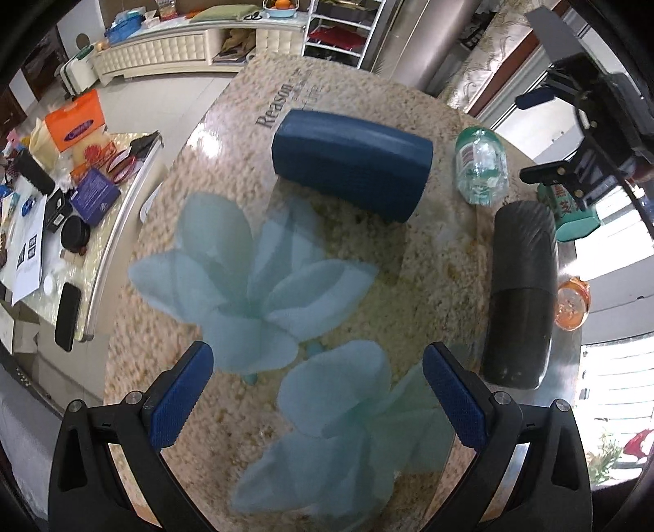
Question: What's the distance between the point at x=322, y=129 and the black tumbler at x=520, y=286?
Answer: roughly 202 millimeters

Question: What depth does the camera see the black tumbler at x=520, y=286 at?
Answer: roughly 163 millimeters

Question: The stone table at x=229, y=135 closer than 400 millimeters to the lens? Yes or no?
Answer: yes

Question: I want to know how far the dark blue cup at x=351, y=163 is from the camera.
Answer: roughly 157 millimeters

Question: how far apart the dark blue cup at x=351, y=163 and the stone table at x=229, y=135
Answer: roughly 135 millimeters

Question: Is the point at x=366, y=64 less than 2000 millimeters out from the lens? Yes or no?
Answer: yes

